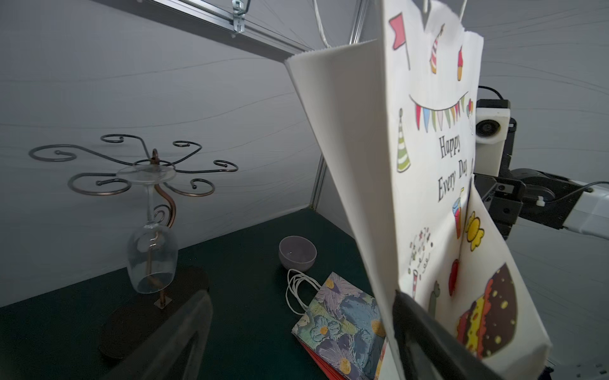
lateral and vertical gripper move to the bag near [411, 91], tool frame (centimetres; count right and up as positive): 5.1, 7.9
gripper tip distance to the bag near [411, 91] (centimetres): 10.4
